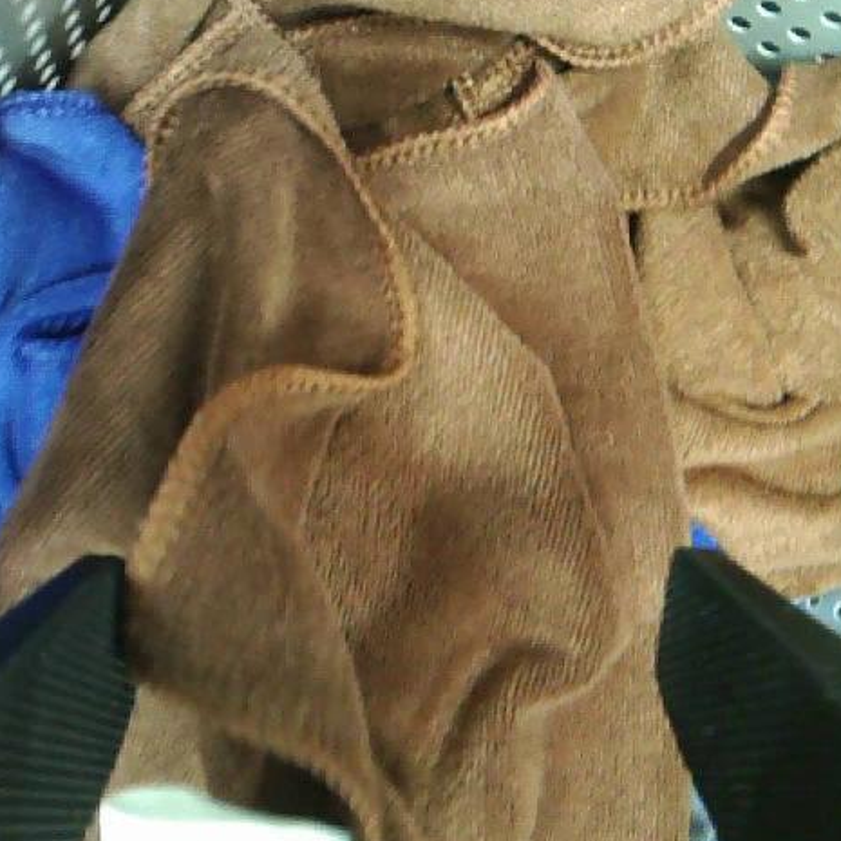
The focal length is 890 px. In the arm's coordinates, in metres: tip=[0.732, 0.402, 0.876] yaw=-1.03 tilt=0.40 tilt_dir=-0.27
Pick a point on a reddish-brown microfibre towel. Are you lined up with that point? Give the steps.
Reddish-brown microfibre towel: pixel (377, 434)
Spot straight below the gripper: (308, 520)
Error right in the picture ~ 0.013 m
Error up in the picture ~ 0.016 m
Picture right, in the arm's axes = (cos(yaw), sin(yaw)) = (cos(-1.03), sin(-1.03)) = (0.515, -0.857)
Picture up, in the arm's axes = (-sin(yaw), cos(yaw)) = (0.857, 0.515)
Move = error right * picture right + error up * picture up = 0.013 * (0.515, -0.857) + 0.016 * (0.857, 0.515) = (0.020, -0.003) m
Target = tip + move = (0.732, 0.402) + (0.020, -0.003) = (0.752, 0.399) m
Length of the move = sqrt(0.020**2 + (-0.003)**2) = 0.02022 m
Lined up (within 0.02 m)? 0.02022 >= 0.02, so no
